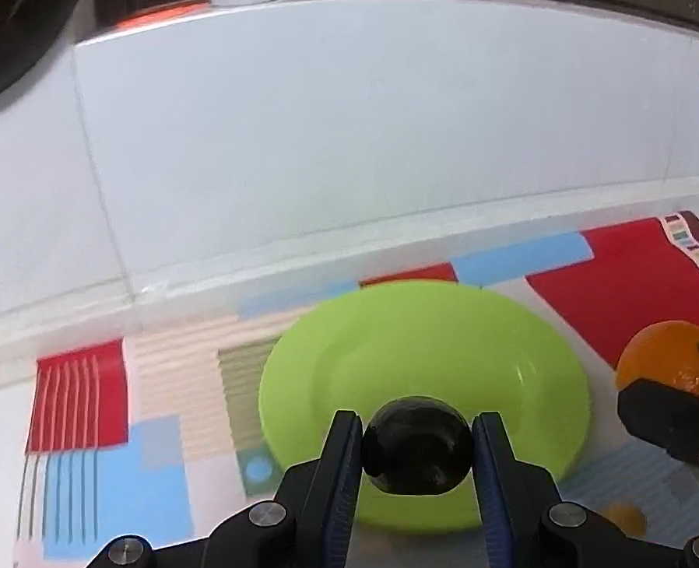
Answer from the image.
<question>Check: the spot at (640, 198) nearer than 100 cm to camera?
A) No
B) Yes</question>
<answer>B)</answer>
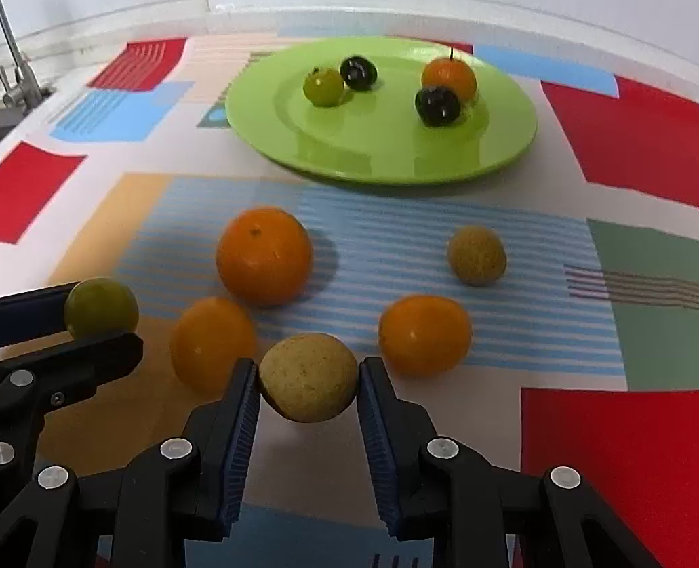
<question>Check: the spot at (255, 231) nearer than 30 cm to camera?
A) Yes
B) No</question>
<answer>A)</answer>
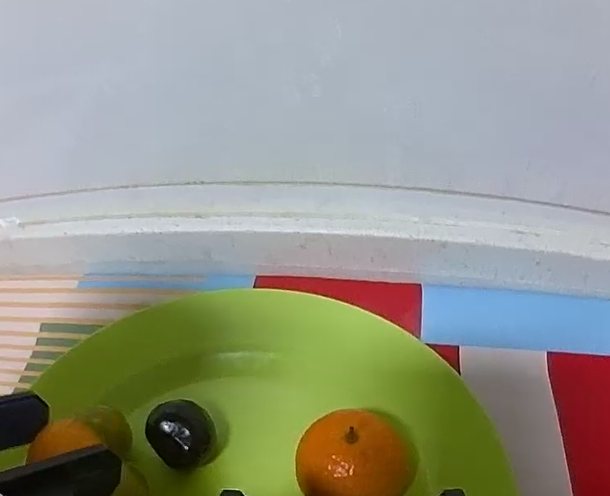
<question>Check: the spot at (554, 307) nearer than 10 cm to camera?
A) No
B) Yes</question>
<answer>A)</answer>
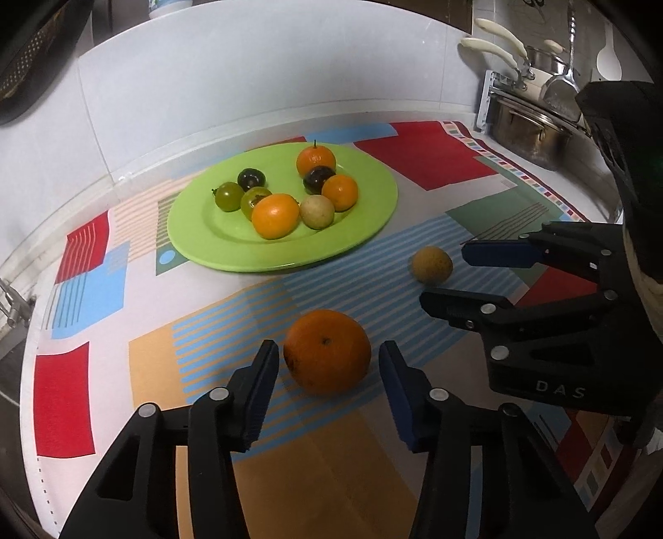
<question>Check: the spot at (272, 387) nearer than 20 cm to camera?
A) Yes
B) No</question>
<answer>A)</answer>
